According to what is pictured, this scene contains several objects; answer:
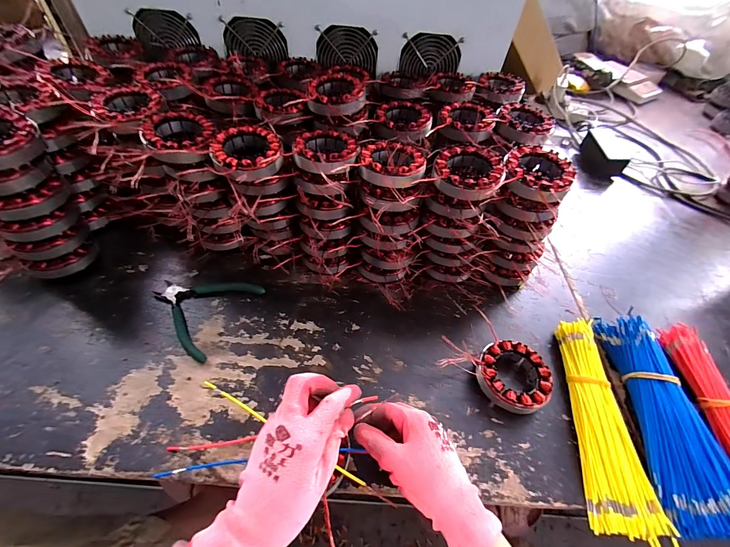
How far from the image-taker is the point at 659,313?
1.641 feet

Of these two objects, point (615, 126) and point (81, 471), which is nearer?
point (81, 471)

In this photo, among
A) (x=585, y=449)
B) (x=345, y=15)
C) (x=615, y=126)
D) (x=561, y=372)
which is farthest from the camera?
(x=615, y=126)

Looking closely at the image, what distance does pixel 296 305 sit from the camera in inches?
18.31

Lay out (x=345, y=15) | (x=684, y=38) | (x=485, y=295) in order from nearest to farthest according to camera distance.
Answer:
1. (x=485, y=295)
2. (x=345, y=15)
3. (x=684, y=38)

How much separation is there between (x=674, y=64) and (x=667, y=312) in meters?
1.17

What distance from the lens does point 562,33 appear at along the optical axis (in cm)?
121.1

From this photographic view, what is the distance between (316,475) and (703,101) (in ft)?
5.16

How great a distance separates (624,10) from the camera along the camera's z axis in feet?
3.83

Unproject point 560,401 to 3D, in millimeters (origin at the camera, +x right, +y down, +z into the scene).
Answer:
(251, 164, 398)

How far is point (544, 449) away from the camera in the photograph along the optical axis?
1.183 ft

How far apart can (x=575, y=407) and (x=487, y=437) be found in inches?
4.76

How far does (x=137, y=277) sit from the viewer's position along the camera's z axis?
475 millimetres

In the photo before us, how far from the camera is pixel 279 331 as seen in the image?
1.431ft

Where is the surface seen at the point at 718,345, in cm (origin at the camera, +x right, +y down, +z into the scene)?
(53.7, 11.0, 47.2)

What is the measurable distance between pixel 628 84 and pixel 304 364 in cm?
138.5

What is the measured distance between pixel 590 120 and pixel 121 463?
115.6 centimetres

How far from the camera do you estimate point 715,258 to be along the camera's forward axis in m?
0.60

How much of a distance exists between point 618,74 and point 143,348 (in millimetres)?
1512

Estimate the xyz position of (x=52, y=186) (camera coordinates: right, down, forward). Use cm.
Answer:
(-40.0, -11.2, 39.8)

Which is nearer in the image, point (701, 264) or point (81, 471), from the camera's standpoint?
point (81, 471)

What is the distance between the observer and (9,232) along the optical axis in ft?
1.30

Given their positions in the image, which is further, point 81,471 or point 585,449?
point 585,449
